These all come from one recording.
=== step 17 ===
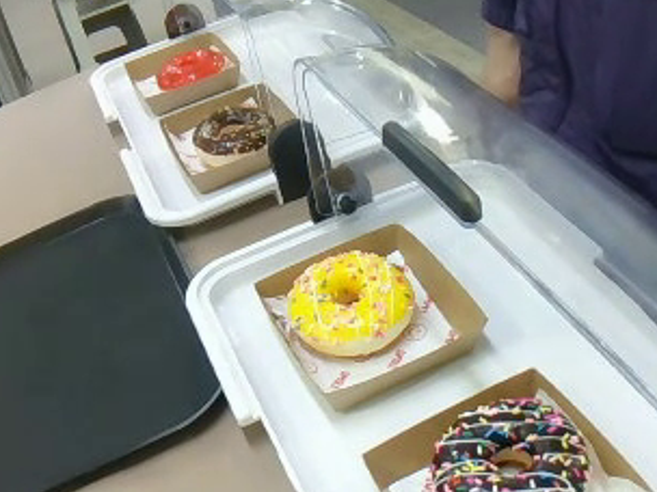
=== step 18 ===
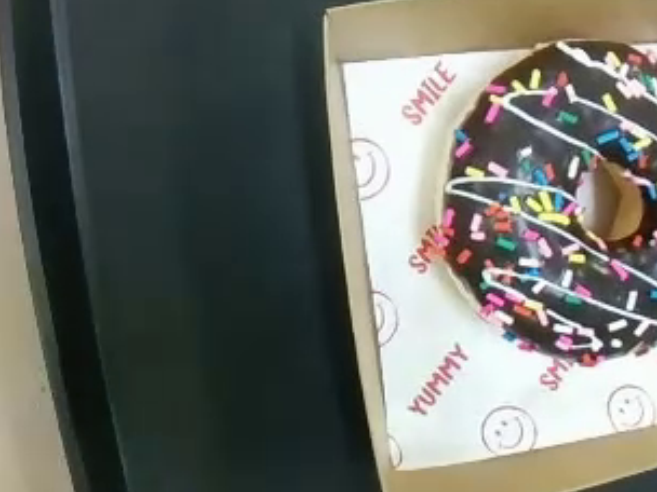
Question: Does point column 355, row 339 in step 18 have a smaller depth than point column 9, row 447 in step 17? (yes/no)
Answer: Yes.

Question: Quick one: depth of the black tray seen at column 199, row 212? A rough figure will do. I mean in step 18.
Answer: 22 cm.

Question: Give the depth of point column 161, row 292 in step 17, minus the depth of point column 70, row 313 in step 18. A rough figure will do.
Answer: 50 cm.

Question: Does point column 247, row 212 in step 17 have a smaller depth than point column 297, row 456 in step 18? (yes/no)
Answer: No.

